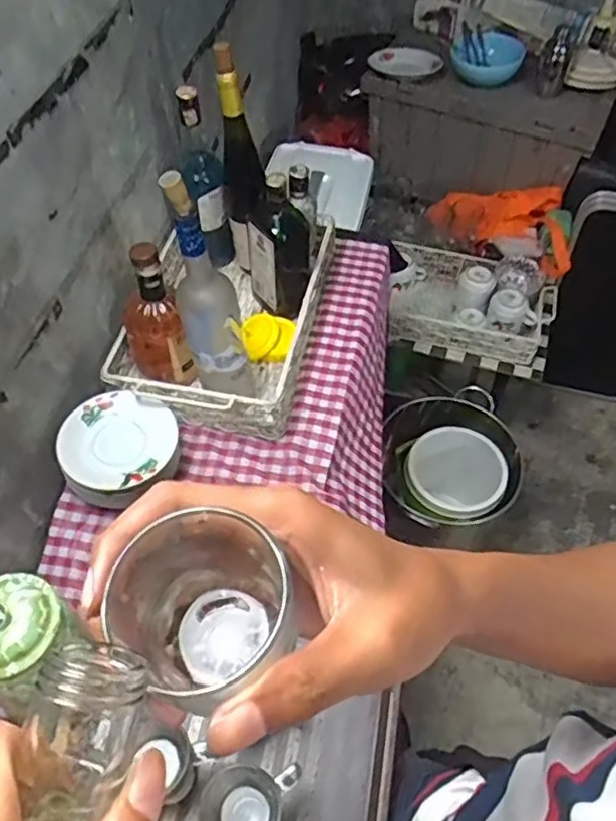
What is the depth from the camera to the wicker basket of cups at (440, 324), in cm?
153.6
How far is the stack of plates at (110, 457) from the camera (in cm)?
84.7
